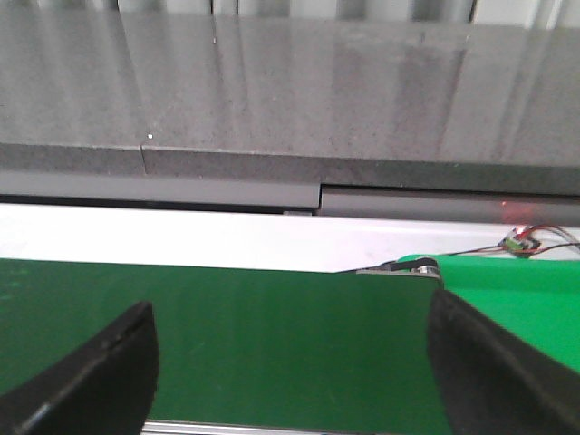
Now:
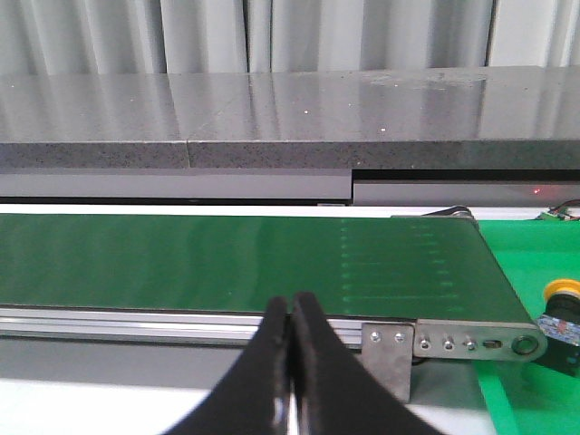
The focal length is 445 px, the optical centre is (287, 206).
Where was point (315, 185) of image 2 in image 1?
[282, 193]
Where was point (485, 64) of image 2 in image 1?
[470, 17]
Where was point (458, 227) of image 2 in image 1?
[423, 291]
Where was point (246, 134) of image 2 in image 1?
[208, 138]
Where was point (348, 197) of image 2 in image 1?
[316, 205]
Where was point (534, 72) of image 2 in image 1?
[517, 38]
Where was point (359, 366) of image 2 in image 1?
on the gripper
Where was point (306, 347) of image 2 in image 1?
on the gripper
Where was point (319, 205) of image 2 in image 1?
[285, 213]
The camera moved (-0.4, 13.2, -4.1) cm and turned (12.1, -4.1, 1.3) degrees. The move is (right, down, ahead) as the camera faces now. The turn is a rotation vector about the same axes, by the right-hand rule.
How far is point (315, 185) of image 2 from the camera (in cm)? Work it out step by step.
Match in image 1: (282, 193)
Lens distortion: small
Corrected for the turn = (282, 193) rotated by (-12.1, 4.1, -1.3) degrees = (315, 288)
Shift in y = 288 - 185 = 103 px
Pixels from centre = 288 - 206 = 82 px
Depth = (focal length * move down - pixels from centre * move ahead) / shift = (445 * 13.2 - 82 * (-4.1)) / 103 = (5874 - (-336.2)) / 103 = 6210.2 / 103 = 60.3 cm
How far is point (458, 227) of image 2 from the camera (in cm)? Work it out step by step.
Match in image 1: (423, 291)
Lens distortion: small
Corrected for the turn = (423, 291) rotated by (-12.1, 4.1, -1.3) degrees = (472, 394)
Shift in y = 394 - 227 = 167 px
Pixels from centre = 394 - 206 = 188 px
Depth = (focal length * move down - pixels from centre * move ahead) / shift = (445 * 13.2 - 188 * (-4.1)) / 167 = (5874 - (-770.8)) / 167 = 6644.8 / 167 = 39.8 cm
